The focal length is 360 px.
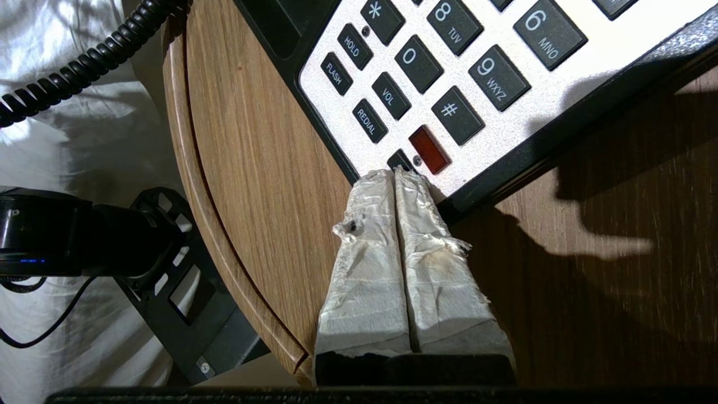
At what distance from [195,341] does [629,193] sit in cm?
46.6

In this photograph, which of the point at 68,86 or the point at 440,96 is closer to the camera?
the point at 440,96

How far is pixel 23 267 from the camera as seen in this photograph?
0.333 m

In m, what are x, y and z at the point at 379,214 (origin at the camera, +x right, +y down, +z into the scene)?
(0.006, 0.002, 0.102)

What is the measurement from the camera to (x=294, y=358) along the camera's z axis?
8.65 inches

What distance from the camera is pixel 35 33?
0.336 m

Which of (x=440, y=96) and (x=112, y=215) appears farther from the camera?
(x=112, y=215)

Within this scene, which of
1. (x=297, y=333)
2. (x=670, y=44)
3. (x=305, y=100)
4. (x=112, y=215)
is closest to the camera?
(x=670, y=44)

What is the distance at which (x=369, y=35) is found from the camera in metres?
0.120

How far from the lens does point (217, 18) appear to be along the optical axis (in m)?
0.220

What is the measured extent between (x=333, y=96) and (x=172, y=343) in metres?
0.442

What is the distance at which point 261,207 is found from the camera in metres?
0.228

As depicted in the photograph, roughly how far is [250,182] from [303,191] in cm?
4.7

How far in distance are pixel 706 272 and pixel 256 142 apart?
0.695 ft

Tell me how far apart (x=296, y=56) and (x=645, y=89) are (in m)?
0.118

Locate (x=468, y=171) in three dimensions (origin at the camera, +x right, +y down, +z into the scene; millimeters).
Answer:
(33, -11, 108)

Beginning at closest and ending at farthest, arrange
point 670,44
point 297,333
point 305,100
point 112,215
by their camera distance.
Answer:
1. point 670,44
2. point 305,100
3. point 297,333
4. point 112,215

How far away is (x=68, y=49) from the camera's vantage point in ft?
1.156

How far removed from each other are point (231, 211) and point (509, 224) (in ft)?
0.595

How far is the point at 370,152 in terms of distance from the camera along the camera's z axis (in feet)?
0.435

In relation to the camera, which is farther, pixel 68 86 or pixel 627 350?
pixel 68 86

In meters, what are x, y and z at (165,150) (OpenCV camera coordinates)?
(-0.278, -0.083, 0.517)

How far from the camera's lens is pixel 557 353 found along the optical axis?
0.139 meters
